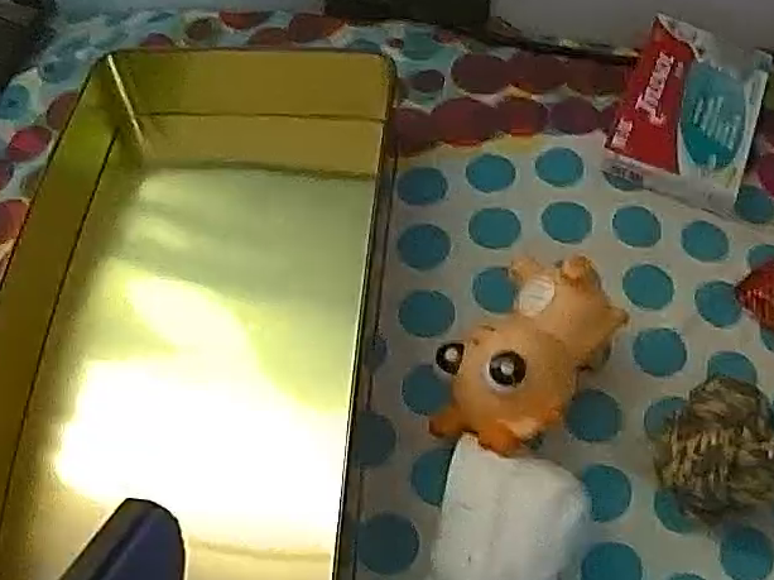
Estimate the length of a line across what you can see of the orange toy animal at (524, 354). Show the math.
Actual span ≈ 8.3 cm
Opposite edges: (455, 436), (597, 270)
Span in the image = √((597 - 455)² + (436 - 270)²) = 218 px
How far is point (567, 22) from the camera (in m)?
0.443
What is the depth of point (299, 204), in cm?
35.7
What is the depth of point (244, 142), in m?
0.373
